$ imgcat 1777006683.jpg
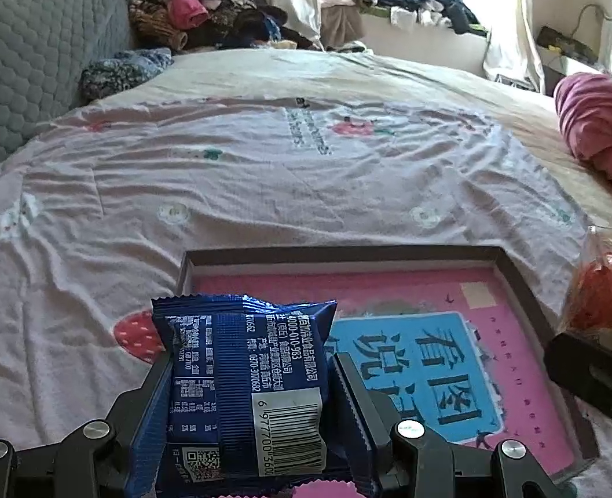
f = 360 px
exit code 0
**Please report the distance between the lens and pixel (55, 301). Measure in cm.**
26.3 cm

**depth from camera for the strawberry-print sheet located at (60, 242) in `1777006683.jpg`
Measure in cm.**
31.9 cm

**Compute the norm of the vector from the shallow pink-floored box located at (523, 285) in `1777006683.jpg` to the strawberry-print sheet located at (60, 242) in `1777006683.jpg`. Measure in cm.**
47.1 cm

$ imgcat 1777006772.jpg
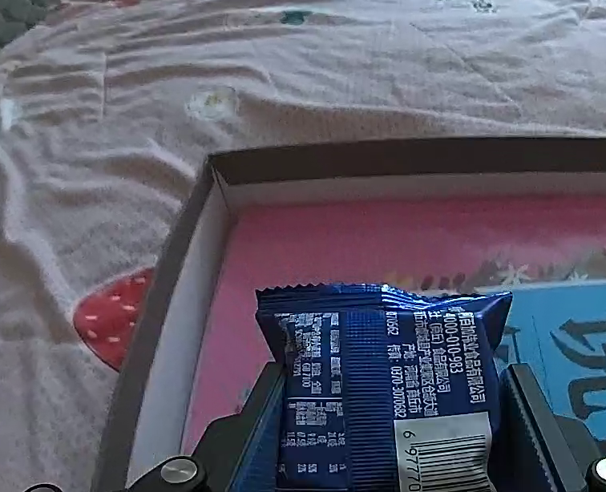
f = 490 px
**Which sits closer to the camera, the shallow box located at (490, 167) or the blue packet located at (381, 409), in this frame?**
the blue packet

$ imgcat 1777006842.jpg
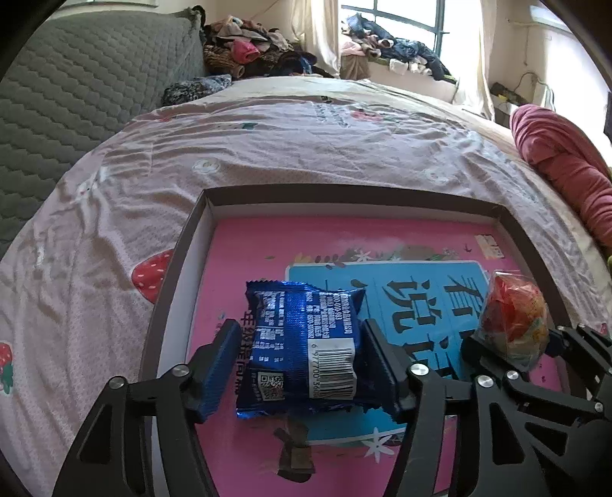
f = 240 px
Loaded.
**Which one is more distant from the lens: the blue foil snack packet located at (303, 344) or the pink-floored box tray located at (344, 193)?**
the pink-floored box tray

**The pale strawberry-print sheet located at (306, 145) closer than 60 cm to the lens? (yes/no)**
yes

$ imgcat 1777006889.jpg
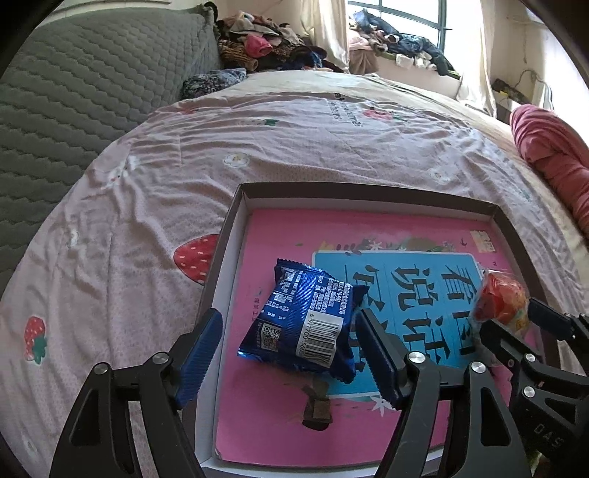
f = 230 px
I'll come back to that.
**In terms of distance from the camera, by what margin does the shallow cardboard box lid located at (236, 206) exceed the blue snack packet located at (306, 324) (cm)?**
6.3 cm

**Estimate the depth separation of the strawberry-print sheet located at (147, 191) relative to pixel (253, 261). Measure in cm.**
6.7 cm

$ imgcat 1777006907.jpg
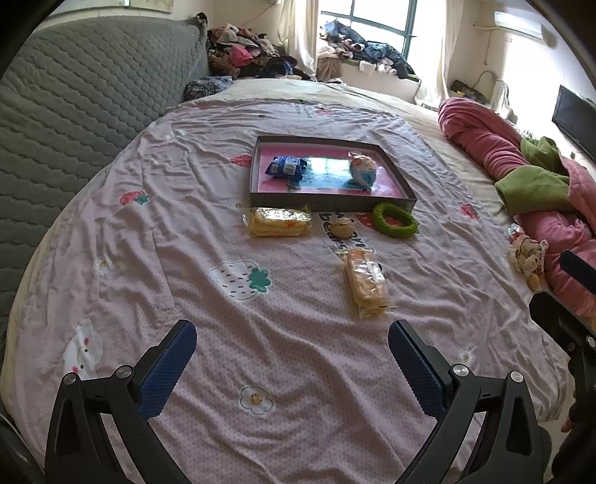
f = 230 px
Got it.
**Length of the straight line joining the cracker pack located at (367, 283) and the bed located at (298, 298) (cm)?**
8.1 cm

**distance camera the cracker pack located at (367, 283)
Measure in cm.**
25.2 cm

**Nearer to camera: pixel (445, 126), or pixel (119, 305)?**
pixel (119, 305)

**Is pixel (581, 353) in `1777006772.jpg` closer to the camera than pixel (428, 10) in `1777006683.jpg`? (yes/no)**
yes

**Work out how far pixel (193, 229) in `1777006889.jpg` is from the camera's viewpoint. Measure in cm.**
20.9 cm

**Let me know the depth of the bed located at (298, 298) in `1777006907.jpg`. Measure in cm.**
26.6 cm

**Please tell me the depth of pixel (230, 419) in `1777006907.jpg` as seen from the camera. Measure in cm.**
17.2 cm

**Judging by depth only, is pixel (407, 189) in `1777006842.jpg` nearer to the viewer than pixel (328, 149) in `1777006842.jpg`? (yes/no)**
yes

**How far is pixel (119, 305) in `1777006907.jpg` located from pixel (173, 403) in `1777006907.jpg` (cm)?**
14.3 cm

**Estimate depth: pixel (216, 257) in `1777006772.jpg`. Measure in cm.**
20.0 cm

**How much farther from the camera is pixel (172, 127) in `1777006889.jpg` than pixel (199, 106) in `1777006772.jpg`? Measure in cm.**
9.7 cm

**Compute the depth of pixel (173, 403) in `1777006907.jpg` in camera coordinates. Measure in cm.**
17.0 cm

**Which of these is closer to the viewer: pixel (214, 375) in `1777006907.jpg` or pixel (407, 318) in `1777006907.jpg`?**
pixel (214, 375) in `1777006907.jpg`

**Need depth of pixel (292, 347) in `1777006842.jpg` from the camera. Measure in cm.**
9.9 cm

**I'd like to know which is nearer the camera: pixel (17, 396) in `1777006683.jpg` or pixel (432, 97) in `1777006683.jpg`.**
pixel (17, 396) in `1777006683.jpg`

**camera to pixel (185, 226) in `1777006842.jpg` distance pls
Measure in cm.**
14.6 cm

